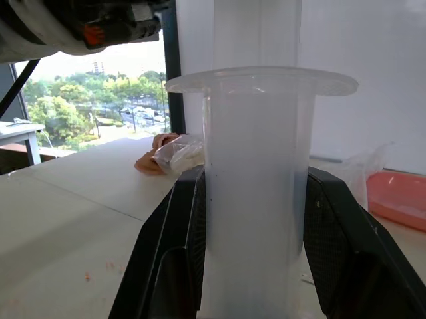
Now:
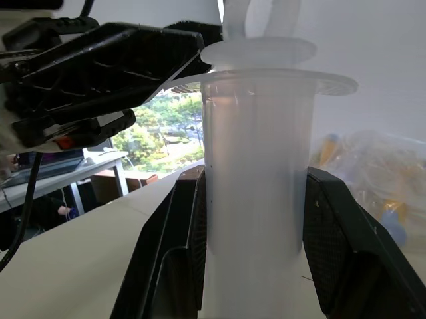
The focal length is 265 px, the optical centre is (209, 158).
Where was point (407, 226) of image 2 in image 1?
hidden
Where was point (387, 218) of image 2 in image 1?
hidden
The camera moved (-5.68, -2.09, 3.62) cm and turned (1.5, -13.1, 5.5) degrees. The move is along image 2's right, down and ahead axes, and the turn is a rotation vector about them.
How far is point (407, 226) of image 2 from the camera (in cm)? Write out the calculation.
Same point in image 1: hidden, so can't triangulate
Depth by eye ≈ 30.9 cm
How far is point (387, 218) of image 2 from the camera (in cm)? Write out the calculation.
Same point in image 1: hidden, so can't triangulate
Depth by eye ≈ 32.2 cm
